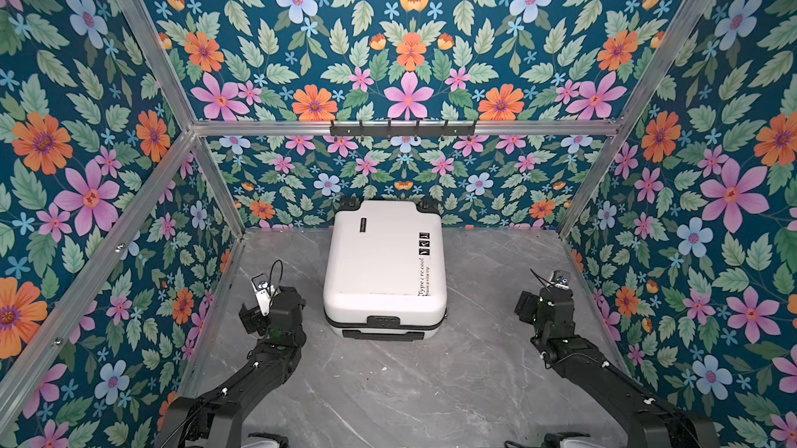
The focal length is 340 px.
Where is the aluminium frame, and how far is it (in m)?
(65, 306), 0.574 m
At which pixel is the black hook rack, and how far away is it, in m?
(360, 130), 0.933 m
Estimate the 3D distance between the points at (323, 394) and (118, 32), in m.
0.93
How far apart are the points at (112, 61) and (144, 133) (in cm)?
14.5
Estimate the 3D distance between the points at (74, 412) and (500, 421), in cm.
87.6
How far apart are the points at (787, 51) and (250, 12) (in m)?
1.01
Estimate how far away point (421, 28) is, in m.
0.77
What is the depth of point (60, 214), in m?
0.59
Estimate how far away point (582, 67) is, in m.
0.84
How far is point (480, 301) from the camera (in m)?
1.03
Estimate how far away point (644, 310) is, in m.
0.90
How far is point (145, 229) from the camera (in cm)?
80.5
